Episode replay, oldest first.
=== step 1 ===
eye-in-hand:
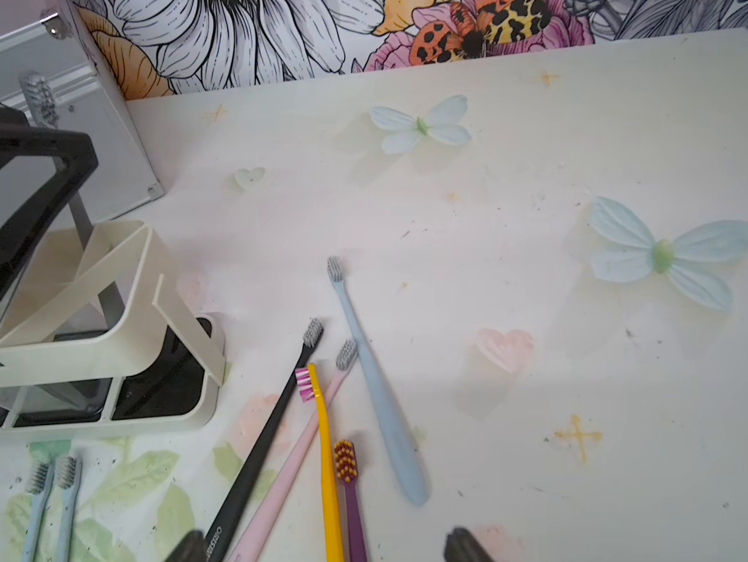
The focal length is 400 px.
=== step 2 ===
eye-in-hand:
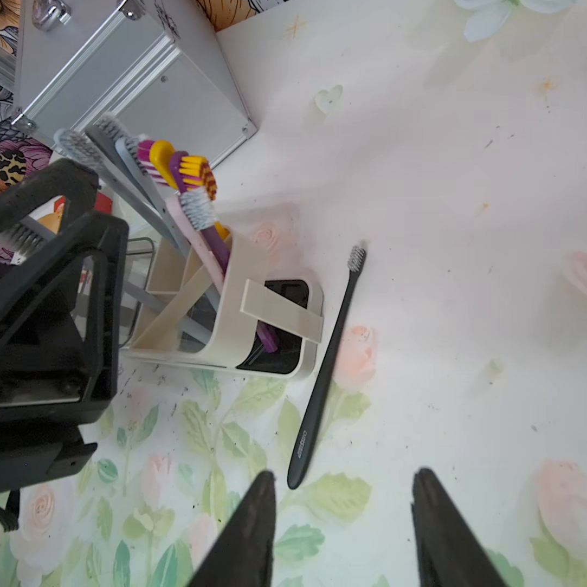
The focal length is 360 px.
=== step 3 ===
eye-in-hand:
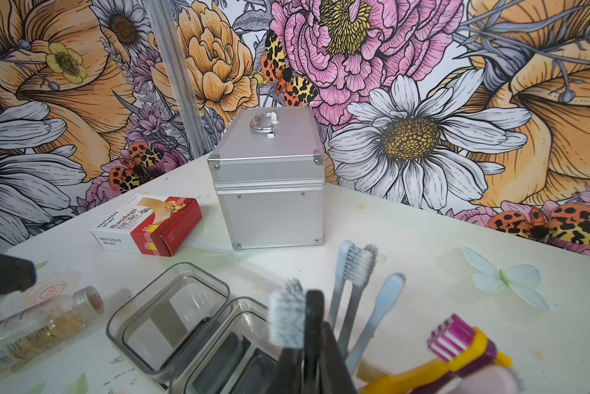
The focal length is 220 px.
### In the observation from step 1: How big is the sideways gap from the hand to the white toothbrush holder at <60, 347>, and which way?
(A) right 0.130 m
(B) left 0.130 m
(B) left 0.130 m

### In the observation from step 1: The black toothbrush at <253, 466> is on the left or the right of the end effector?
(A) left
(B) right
(A) left

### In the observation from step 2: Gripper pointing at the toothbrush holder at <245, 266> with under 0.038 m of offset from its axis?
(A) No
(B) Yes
(A) No

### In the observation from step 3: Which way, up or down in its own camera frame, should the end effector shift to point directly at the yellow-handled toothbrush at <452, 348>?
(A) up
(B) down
(B) down

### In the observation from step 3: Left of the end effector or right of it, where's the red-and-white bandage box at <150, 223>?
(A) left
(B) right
(A) left

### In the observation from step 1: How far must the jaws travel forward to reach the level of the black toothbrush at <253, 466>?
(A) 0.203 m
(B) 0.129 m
(B) 0.129 m

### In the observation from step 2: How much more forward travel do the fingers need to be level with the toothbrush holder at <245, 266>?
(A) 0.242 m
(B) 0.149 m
(B) 0.149 m

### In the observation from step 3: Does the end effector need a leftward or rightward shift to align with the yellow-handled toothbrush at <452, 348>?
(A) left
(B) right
(B) right

